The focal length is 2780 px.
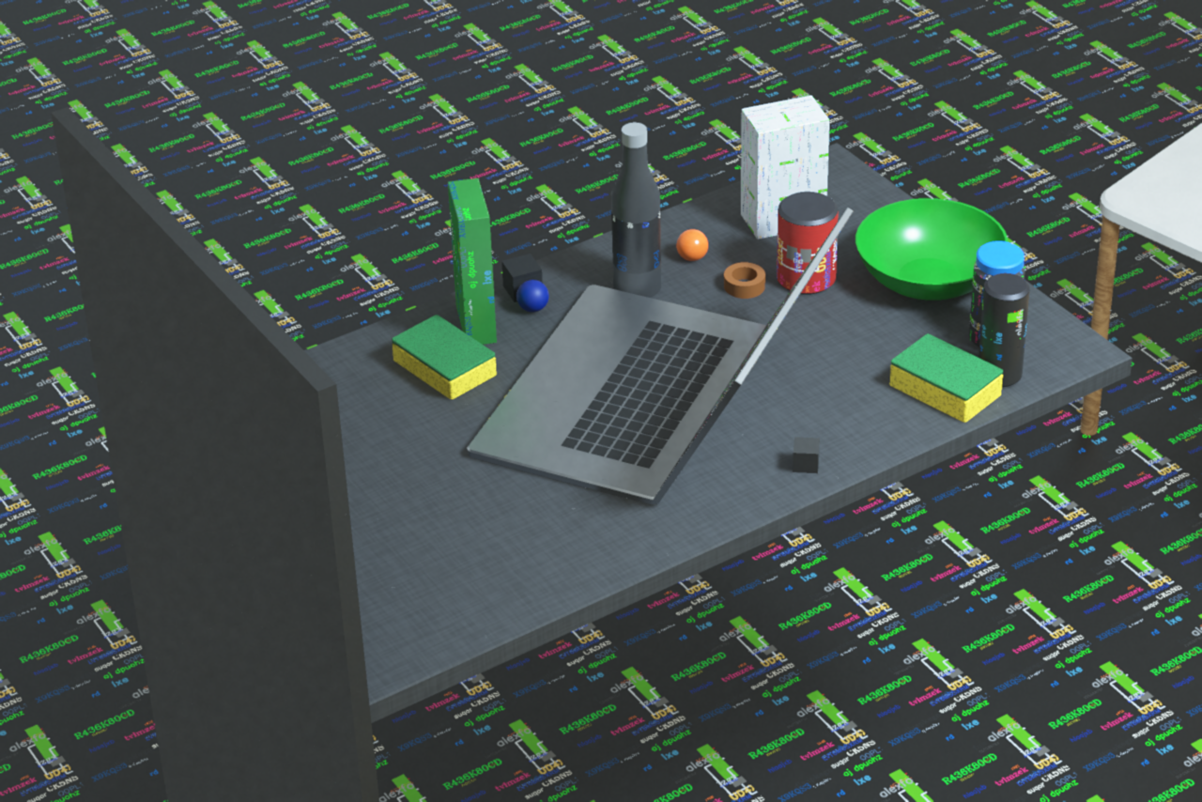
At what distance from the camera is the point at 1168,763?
401.8 centimetres

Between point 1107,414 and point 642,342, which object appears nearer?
point 642,342

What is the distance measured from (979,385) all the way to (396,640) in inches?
30.05

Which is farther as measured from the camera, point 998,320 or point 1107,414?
point 1107,414

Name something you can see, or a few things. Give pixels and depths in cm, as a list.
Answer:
- bottle [636,219]: 338.5 cm

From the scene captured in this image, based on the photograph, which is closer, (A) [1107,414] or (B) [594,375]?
(B) [594,375]

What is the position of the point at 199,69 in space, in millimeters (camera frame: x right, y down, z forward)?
(-812, -669, 5621)

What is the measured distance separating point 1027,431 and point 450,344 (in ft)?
5.173

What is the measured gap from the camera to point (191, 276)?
281.9 centimetres

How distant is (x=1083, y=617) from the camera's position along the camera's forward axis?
4269 mm

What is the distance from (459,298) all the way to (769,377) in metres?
0.393

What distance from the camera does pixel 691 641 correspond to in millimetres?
4247

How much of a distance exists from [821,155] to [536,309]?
416 mm

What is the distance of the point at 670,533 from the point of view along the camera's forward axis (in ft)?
10.187

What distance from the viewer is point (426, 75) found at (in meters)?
5.583

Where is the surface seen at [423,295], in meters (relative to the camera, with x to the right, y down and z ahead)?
(-0.317, -0.189, 4.983)

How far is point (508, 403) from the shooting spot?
3.280 meters

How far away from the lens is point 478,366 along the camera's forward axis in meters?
3.313
